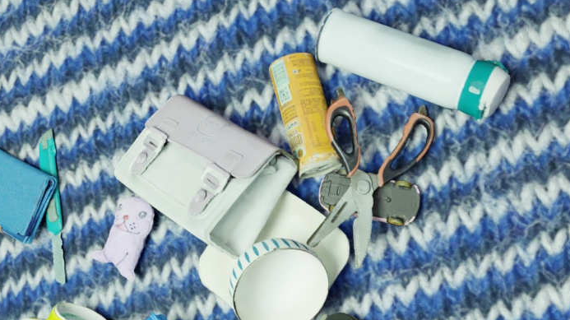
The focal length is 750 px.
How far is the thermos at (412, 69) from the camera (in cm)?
88.8
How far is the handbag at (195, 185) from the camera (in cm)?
93.1
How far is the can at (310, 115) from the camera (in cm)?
93.0
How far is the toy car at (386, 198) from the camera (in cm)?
91.3
